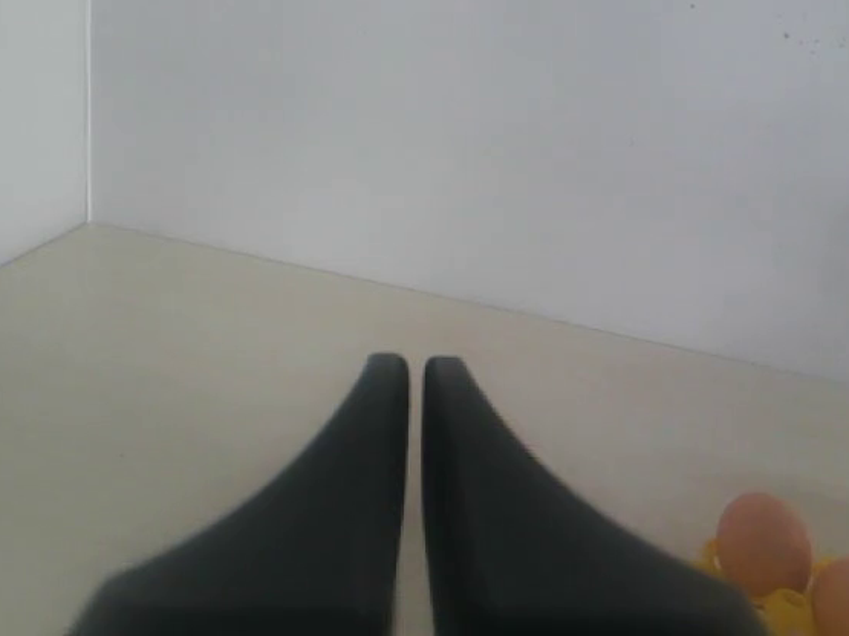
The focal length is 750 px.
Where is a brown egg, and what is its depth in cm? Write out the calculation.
Location: (761, 537)
Opposite edges: (764, 494), (764, 595)
Span in pixels = 595 - 494 = 101 px
Actual span ~ 5.1 cm
Distance = focal length * actual span / span in pixels = 750 * 5.1 / 101 = 37.9 cm
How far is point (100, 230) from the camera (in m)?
0.764
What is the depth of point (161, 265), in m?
0.705
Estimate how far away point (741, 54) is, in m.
0.589
